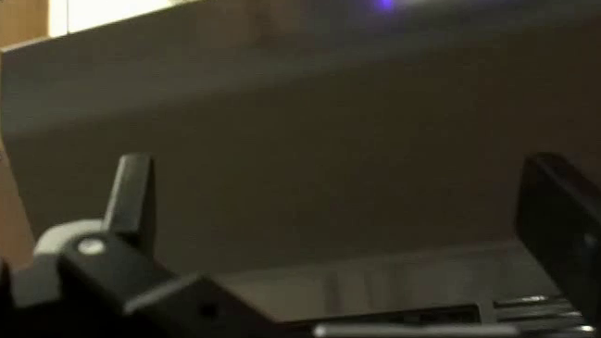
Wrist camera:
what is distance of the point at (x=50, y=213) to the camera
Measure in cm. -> The point at (x=50, y=213) sits about 33.5 centimetres away.
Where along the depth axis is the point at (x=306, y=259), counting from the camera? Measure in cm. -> 36.9 centimetres.
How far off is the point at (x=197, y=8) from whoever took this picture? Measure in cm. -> Depth: 26.8 centimetres.
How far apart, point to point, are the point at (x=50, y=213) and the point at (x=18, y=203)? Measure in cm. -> About 11.9 centimetres, straight-line.
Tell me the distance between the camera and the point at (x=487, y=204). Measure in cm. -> 32.8 centimetres or so.
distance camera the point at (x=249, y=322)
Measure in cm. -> The camera is 9.1 centimetres from the point at (x=249, y=322).
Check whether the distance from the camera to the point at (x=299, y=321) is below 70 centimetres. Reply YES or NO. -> YES
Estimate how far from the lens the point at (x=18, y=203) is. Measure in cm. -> It's about 43.7 centimetres away.
